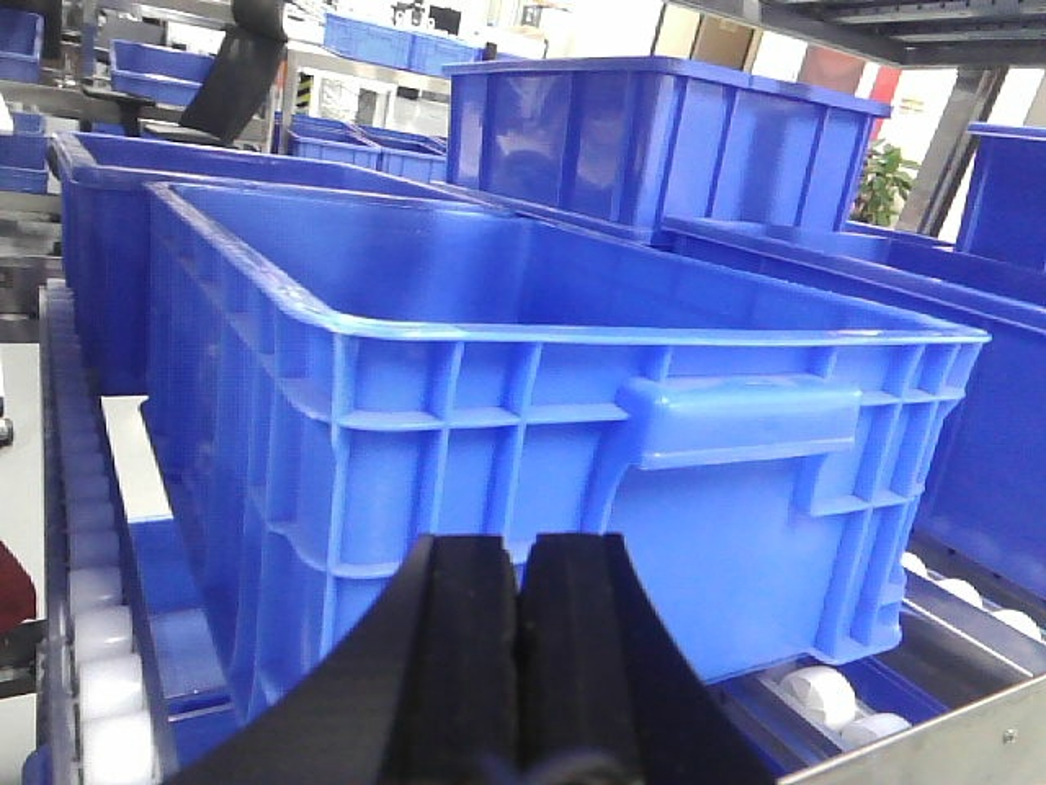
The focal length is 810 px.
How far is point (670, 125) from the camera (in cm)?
77.9
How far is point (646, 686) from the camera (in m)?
0.081
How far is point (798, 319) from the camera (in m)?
0.456
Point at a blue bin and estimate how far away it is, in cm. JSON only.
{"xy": [383, 372], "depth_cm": 21.9}
